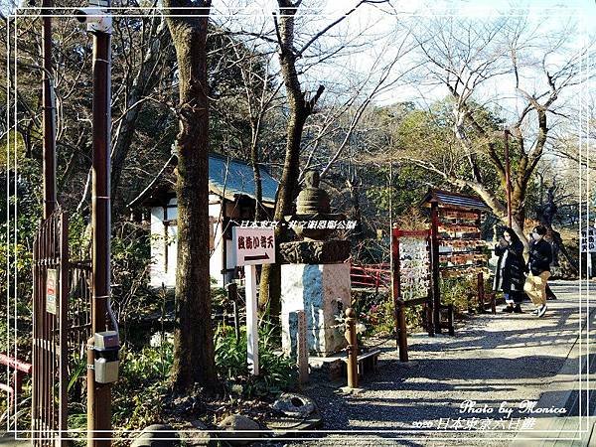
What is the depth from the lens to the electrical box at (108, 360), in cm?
268.0
